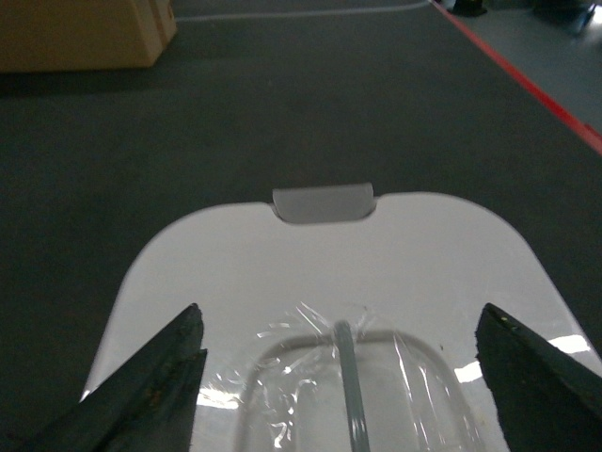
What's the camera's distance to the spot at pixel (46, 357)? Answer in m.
It's about 0.343 metres away.

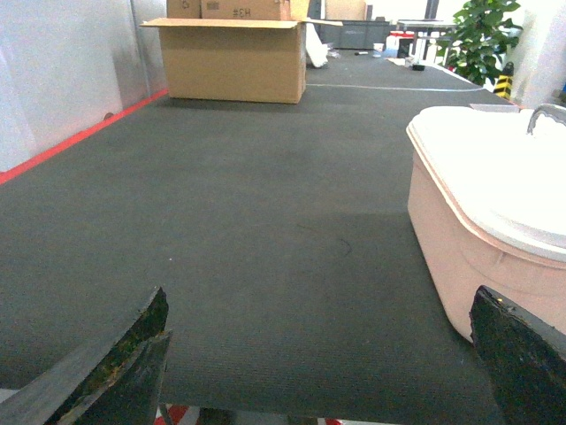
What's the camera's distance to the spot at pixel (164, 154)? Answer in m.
It's about 0.794 metres away.

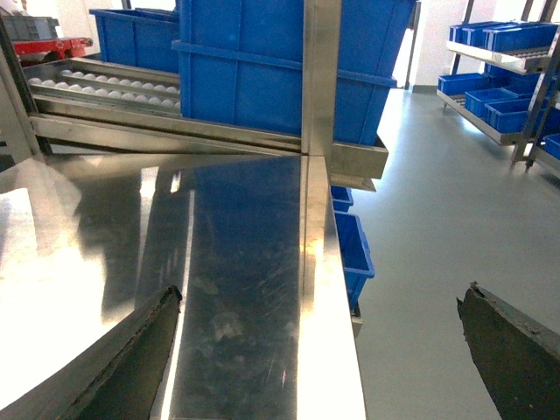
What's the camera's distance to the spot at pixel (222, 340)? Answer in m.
It's about 0.327 metres away.

